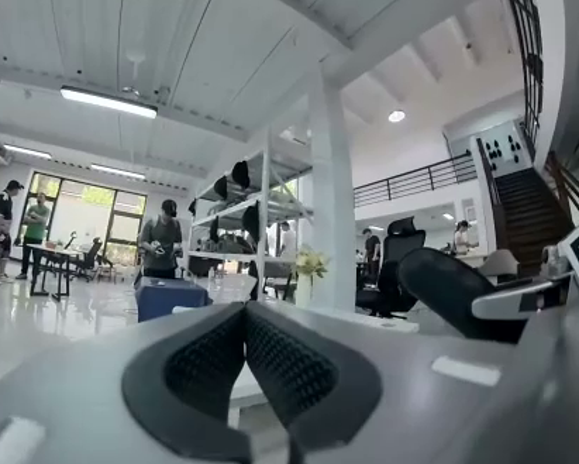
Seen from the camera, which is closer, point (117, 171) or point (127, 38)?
point (127, 38)

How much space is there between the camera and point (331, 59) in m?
1.743

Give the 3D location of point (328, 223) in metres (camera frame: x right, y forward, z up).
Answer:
(0.293, 1.598, 0.060)

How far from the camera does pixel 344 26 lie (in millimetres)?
1428

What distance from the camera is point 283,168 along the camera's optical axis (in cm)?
206.6

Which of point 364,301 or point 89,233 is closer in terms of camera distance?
point 364,301

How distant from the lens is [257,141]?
9.462 ft

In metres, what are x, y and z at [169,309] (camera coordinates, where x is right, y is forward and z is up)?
(-1.107, 1.804, -0.780)

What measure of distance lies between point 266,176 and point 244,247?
1111 mm

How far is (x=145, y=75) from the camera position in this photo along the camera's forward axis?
5.687 ft

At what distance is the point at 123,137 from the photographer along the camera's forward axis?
117.38 inches

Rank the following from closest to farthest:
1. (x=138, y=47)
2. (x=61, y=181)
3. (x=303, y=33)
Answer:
(x=138, y=47)
(x=303, y=33)
(x=61, y=181)

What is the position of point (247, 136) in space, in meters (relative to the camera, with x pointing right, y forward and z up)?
(-0.646, 3.127, 1.534)

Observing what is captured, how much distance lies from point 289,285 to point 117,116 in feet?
11.938

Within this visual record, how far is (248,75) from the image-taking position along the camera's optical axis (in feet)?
6.570

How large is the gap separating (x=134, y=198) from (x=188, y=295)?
4.202 meters

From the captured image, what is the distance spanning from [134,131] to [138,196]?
2.266m

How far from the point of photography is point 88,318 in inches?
79.39

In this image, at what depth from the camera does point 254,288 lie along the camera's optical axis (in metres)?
1.391

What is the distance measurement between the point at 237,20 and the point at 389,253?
270.0cm

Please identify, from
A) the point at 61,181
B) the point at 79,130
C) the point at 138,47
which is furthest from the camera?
the point at 61,181

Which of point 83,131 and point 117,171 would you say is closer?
point 83,131

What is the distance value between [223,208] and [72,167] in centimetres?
481.6
